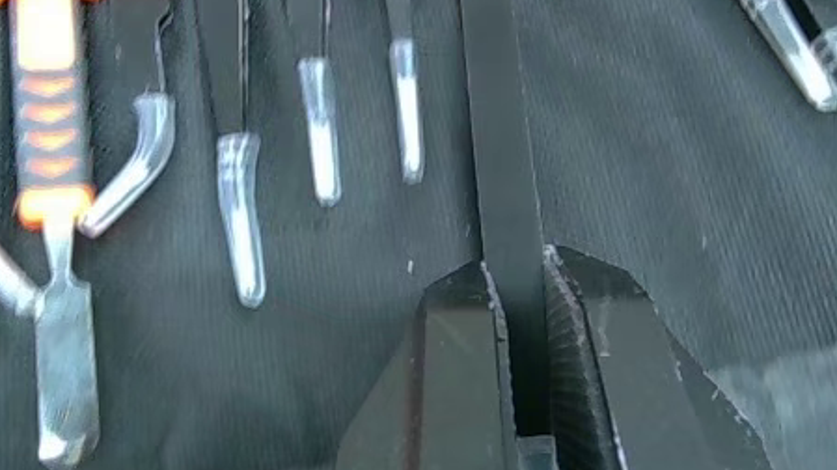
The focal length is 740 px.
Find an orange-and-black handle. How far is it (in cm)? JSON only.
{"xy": [43, 19], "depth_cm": 12.2}
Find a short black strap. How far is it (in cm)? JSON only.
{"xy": [507, 202], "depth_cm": 11.0}
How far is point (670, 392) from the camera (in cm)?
6.6
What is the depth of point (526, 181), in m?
0.112
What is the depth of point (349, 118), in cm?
12.0
